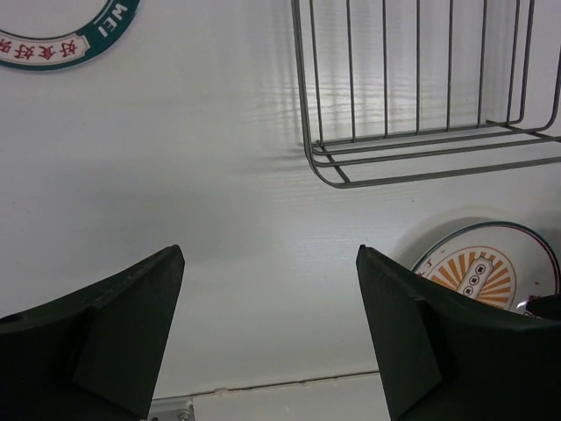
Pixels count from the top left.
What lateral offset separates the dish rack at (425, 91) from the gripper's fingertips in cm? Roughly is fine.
14 cm right

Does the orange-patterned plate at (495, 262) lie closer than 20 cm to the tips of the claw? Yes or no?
no

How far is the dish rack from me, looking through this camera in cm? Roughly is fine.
32 cm

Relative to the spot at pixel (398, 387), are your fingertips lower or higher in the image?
higher

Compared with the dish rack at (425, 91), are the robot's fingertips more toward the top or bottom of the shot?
bottom

